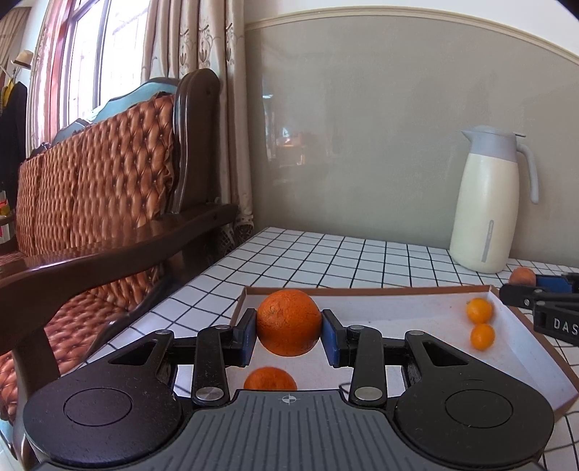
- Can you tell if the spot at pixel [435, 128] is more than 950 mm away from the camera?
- no
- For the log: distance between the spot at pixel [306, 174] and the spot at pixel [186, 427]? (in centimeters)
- 64 cm
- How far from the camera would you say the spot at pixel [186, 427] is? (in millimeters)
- 47 mm
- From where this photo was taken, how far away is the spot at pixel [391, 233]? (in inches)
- 24 in
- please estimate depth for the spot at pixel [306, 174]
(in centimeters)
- 64 cm
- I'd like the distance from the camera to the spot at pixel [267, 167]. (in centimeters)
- 67 cm
